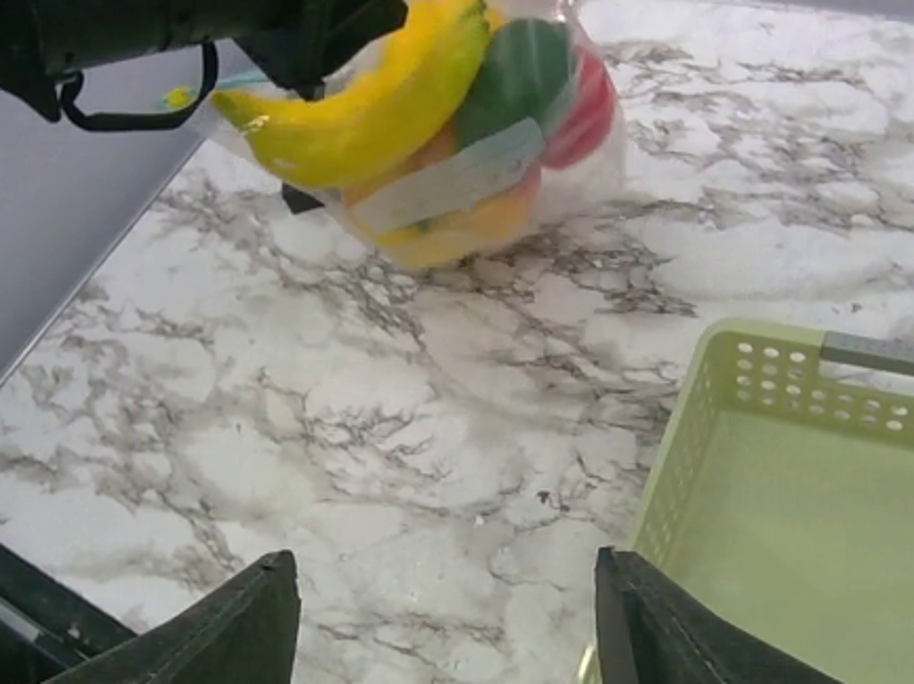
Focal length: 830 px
Centering the tool tip on the yellow banana at x=367, y=99 calls for a sideways translation of 52 mm left.
The forward distance from the fingertips along the approach axis to the yellow banana at x=367, y=99 is 337 mm.
